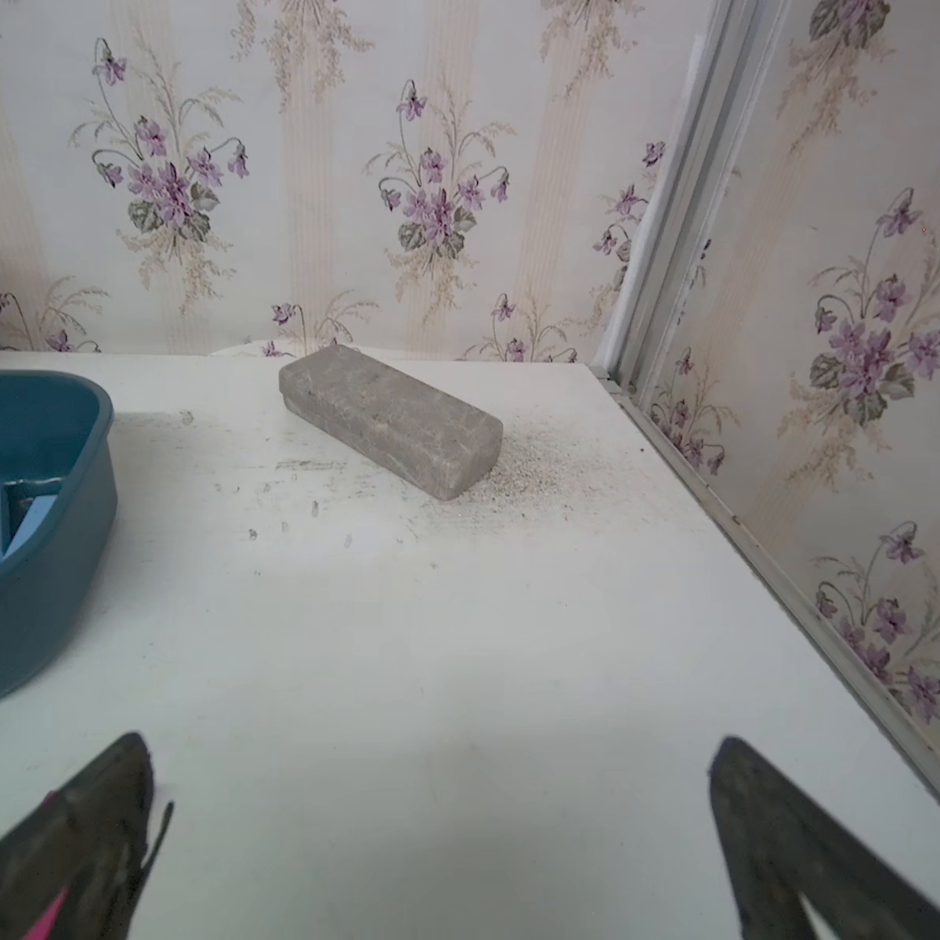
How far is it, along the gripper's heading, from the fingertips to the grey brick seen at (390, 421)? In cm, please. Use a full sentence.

Moving straight along its axis, the tool tip reaches the level of the grey brick seen at (390, 421) after 26.5 cm.

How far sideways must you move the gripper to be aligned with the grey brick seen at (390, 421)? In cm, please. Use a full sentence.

The left/right gap between the gripper fingers and the grey brick seen at (390, 421) measures 3.0 cm left.

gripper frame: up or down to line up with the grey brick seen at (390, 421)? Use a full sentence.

In the end effector's frame, the vertical direction toward the grey brick seen at (390, 421) is down.

